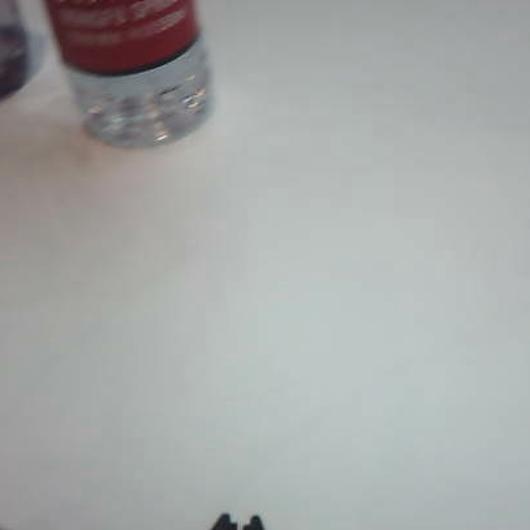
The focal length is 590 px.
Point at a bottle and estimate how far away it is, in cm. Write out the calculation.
Position in the image: (134, 55)
Edges: (68, 72), (209, 72)
Size in pixels = 209 - 68 = 141 px
Real size ≈ 5.9 cm
Distance = focal length · real size / size in pixels = 590 · 5.9 / 141 = 24.7 cm
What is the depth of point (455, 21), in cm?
32.8
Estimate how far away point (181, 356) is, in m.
0.196
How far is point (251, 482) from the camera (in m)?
0.169
